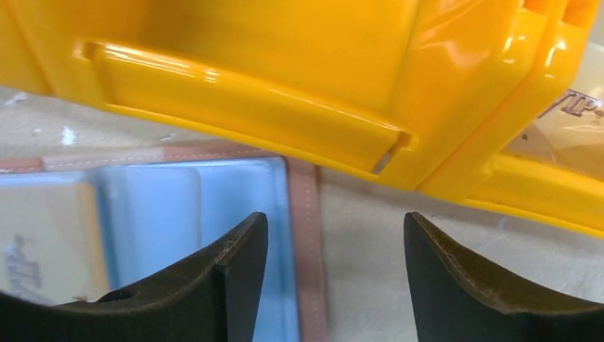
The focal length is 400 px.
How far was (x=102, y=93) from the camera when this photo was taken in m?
0.123

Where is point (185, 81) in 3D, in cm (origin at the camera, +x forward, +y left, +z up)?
(11.9, 3.3, 2.6)

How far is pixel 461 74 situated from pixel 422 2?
0.064m

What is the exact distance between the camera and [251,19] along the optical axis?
15.8cm

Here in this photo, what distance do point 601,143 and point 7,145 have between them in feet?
0.804

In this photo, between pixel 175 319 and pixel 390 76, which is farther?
pixel 390 76

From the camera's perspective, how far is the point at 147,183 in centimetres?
16.6

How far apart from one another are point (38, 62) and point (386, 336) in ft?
0.551

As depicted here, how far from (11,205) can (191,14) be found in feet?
0.333

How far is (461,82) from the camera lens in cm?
10.7

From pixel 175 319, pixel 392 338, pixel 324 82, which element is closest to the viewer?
pixel 175 319

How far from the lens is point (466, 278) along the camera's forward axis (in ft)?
0.267

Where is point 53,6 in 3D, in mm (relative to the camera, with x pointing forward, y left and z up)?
(99, 57, 38)

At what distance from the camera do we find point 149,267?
0.560ft

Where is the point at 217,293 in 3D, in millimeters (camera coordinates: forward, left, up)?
(89, 18, -27)

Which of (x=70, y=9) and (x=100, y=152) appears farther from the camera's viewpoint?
(x=100, y=152)

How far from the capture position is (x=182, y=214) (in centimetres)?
16.9

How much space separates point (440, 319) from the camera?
0.306 feet

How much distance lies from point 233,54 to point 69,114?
6.6 cm

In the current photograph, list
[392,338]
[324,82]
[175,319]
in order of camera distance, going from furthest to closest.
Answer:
[392,338] → [324,82] → [175,319]

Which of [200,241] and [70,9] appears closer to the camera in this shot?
[70,9]

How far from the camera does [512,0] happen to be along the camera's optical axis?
0.299 ft

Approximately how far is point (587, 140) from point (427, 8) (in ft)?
0.308
